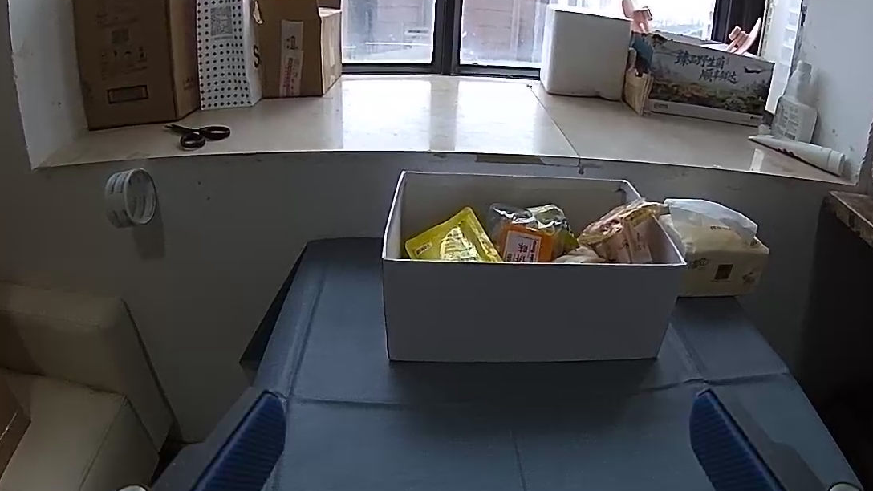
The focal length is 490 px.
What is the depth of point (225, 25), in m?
0.730
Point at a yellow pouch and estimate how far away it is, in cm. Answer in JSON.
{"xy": [452, 241], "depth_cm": 54.5}
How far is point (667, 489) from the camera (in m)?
0.361
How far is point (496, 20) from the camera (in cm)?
108.5
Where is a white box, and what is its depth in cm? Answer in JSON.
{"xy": [444, 310], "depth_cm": 44.9}
